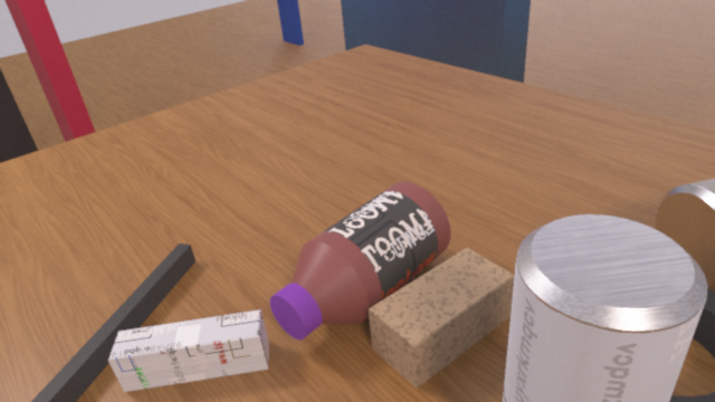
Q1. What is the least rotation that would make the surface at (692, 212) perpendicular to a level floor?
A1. 0 deg

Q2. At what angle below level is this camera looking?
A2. 32 deg

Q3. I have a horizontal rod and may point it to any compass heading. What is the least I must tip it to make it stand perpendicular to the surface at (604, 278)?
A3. 90 deg

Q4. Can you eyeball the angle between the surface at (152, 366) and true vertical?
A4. 0 deg

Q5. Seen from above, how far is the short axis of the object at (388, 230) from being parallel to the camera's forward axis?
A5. 47 deg

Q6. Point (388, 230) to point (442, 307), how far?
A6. 0.058 metres

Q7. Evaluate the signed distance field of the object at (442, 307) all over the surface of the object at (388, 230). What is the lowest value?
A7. 0.006 metres

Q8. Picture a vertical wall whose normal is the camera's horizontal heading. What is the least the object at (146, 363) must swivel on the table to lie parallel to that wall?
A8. 7 deg

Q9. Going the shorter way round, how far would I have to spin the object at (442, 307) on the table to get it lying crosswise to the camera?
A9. 38 deg

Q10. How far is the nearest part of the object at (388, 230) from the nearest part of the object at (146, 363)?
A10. 0.006 metres

